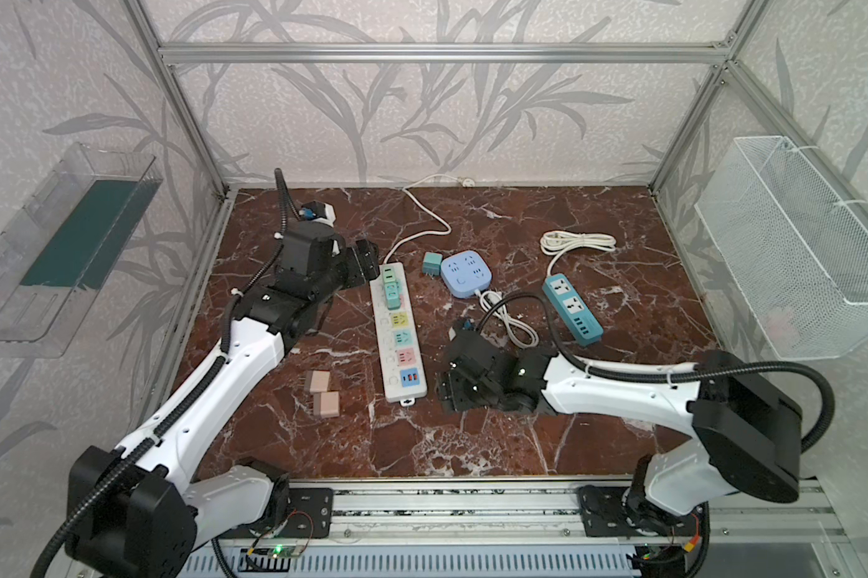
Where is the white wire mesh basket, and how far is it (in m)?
(795, 280), 0.808 m
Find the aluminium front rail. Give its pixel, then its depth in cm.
(459, 513), 77.1 cm
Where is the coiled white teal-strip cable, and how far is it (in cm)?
(552, 241), 110.1 cm
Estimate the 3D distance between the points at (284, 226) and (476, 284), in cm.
53.7
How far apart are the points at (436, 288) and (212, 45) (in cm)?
71.2
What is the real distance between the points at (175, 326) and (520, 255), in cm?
81.4
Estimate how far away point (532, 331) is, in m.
0.97
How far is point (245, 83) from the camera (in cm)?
104.8
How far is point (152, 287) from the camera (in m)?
0.99
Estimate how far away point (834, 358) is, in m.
0.72
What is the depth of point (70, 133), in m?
0.76
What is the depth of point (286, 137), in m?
1.17
